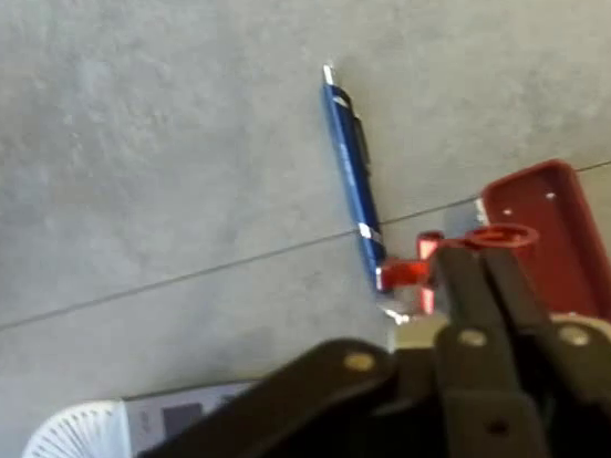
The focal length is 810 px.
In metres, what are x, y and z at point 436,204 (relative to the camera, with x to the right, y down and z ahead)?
(0.075, -0.014, 0.462)

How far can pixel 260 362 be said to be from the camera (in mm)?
483

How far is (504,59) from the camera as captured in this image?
0.45 m

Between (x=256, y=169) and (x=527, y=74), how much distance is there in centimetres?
16.1

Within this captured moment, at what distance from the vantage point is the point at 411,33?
0.45 m

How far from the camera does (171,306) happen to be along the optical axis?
48.0cm

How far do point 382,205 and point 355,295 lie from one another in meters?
0.06

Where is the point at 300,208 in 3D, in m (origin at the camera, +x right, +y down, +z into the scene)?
(-0.003, -0.012, 0.466)

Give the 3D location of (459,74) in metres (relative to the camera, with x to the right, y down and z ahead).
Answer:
(0.086, -0.086, 0.448)

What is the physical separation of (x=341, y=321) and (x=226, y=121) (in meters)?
0.13

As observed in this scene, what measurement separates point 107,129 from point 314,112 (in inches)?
4.64

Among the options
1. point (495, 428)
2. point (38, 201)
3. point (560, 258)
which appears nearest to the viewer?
point (495, 428)

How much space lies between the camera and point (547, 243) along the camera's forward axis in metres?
0.43

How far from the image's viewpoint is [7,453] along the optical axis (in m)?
0.50

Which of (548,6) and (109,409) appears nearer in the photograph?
(548,6)

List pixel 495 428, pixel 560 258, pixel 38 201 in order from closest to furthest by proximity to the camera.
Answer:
pixel 495 428, pixel 560 258, pixel 38 201

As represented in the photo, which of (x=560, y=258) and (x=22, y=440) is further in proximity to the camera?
(x=22, y=440)

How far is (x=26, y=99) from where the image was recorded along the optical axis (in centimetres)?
46.2

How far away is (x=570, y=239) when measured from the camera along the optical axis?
16.91 inches

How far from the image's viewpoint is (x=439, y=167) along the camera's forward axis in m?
0.46

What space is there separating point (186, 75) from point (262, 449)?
377 millimetres

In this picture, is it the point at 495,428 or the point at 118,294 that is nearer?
the point at 495,428

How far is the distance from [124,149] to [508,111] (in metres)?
0.22
